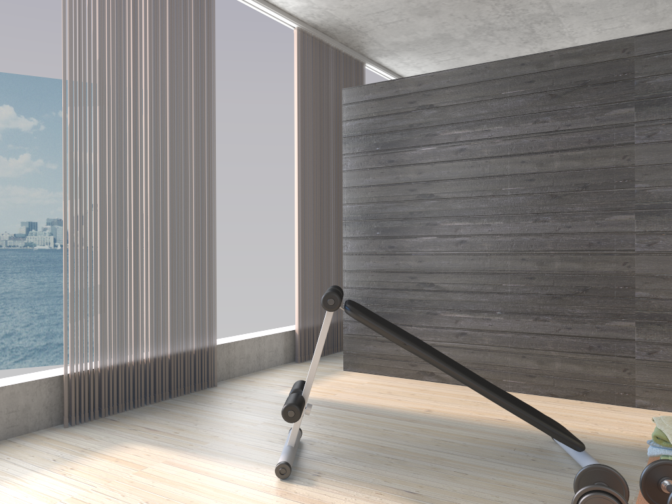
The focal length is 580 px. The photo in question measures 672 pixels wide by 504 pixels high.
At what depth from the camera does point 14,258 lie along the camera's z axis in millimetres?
28999

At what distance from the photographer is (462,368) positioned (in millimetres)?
2530

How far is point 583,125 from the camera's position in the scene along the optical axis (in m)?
3.50

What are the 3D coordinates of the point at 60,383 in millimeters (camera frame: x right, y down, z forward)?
(-1455, 694, 3069)

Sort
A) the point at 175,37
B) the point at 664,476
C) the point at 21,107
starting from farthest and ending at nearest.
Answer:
the point at 21,107
the point at 175,37
the point at 664,476

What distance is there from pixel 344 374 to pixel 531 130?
6.98 ft

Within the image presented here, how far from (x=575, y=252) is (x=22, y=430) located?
3.20 meters

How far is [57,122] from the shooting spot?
2987 centimetres

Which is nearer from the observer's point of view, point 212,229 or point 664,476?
point 664,476

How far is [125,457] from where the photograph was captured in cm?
258

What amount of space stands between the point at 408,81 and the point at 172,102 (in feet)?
5.37

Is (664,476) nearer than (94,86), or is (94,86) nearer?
(664,476)

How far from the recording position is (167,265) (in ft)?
11.7

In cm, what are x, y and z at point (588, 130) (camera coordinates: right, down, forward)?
(151, -72, 348)

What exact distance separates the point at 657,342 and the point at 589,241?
0.68m

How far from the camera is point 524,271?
3691 mm

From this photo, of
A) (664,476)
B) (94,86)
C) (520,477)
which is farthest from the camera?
(94,86)

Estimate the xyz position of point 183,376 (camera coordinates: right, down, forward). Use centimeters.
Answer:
(-98, 80, 373)

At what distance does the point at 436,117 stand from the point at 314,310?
189cm

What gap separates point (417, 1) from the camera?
4.33 meters

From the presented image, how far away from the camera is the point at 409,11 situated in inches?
178

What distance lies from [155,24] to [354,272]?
7.01 ft
